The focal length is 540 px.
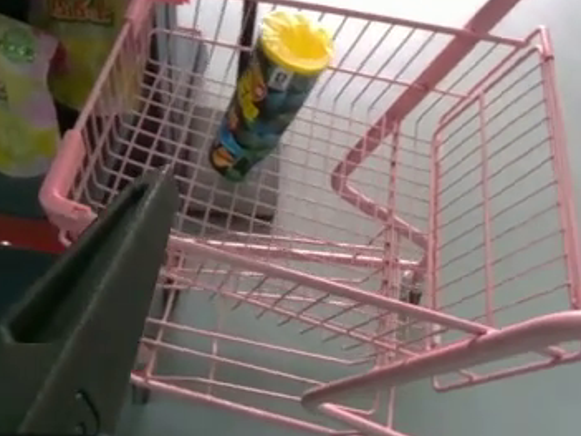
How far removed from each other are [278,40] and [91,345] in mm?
413

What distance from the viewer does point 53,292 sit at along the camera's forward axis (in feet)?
0.298

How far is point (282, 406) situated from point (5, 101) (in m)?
0.767

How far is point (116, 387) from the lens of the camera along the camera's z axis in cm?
9.6

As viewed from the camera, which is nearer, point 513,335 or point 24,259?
point 513,335

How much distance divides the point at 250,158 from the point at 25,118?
0.807 ft

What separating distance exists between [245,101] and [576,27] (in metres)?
1.977

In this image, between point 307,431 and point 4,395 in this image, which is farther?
point 307,431

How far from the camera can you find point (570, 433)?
3.919ft

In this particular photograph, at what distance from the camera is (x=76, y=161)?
0.477 meters

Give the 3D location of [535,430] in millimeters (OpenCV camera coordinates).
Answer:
(553, 480, 1187)

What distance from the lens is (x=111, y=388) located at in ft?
0.310

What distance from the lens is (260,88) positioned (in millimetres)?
494

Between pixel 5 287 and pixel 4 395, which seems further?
pixel 5 287

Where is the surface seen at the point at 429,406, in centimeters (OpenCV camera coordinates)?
(30.5, 41.3, 117.0)

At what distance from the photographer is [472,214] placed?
4.627 ft

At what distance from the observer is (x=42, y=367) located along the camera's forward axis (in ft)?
0.251
